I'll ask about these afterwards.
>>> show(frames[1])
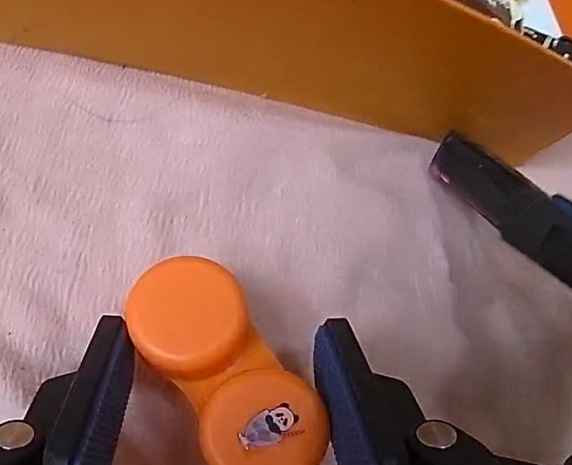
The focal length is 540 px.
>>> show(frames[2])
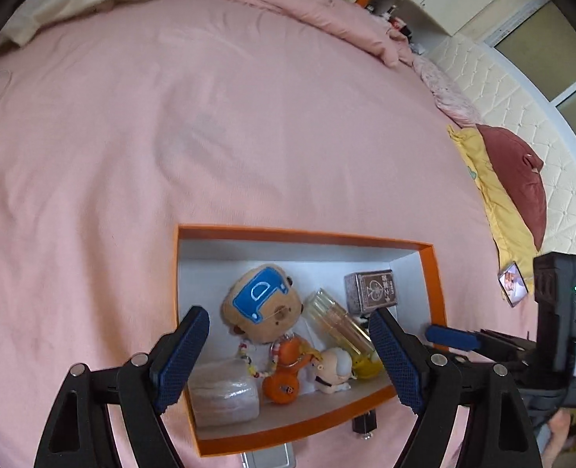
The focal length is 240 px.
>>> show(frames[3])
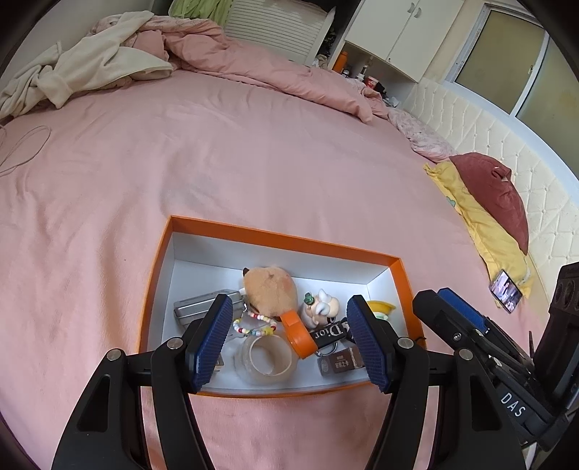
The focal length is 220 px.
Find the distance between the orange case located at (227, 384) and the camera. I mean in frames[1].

Roughly 10.4 cm from the viewpoint.

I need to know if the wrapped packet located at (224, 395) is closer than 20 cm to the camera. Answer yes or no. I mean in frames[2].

Yes.

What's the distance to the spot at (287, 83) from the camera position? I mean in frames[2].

I'd estimate 33.2 cm.

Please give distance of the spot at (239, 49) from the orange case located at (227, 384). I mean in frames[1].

That's roughly 9.3 cm.

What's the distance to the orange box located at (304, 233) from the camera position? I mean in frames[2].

Somewhere near 15.0 cm.

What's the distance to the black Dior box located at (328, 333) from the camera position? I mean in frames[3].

Estimated at 19.4 cm.

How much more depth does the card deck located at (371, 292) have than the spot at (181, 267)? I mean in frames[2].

That's about 4.6 cm.

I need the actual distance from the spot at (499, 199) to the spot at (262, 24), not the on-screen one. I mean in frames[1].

Roughly 9.0 cm in a straight line.

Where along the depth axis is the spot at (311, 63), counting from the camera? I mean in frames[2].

It's 40.6 cm away.

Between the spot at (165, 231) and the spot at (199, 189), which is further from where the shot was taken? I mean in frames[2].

It would be the spot at (199, 189).

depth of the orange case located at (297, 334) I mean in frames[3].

I'd say 14.4 cm.

